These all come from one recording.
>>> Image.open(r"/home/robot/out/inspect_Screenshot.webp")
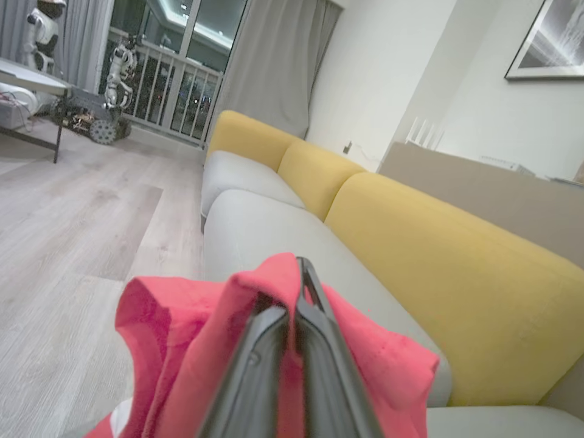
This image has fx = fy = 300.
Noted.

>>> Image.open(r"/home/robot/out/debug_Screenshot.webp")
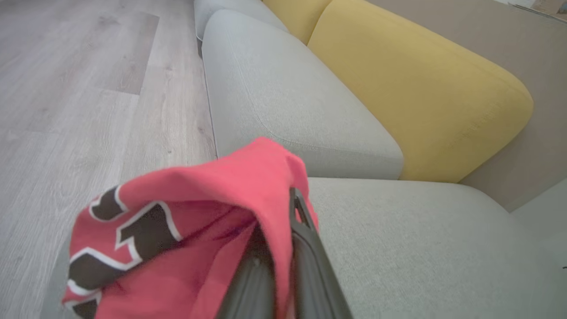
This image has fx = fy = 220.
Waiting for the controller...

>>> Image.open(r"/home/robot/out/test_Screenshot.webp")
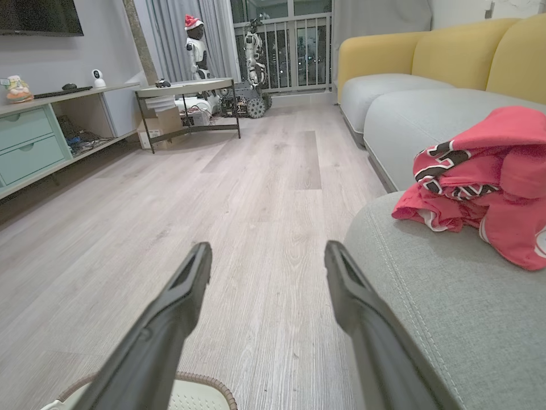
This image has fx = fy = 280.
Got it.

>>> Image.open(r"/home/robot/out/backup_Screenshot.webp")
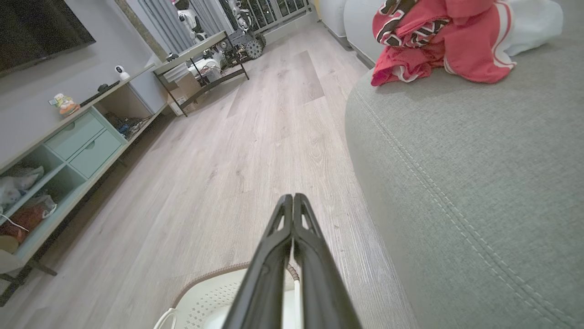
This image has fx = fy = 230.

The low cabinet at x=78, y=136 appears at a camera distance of 1.4 meters.
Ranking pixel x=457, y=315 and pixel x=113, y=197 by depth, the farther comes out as pixel x=113, y=197.
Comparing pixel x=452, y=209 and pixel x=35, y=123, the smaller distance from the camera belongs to pixel x=452, y=209.
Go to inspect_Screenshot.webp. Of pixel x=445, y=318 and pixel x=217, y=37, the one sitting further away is pixel x=217, y=37.
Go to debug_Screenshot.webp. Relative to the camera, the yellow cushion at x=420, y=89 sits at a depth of 0.8 meters.
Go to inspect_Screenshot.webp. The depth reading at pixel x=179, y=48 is 3.4 meters.
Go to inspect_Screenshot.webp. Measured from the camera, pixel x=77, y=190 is 1.6 meters away.
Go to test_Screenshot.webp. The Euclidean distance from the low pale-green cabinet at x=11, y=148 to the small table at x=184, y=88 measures 1.2 meters.
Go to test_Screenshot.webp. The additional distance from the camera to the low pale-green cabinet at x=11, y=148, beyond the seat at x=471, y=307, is 1.0 meters.
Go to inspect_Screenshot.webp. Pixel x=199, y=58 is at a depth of 3.5 meters.
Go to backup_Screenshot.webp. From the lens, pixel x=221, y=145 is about 1.4 meters away.
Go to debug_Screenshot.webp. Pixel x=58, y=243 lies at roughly 0.5 meters from the camera.
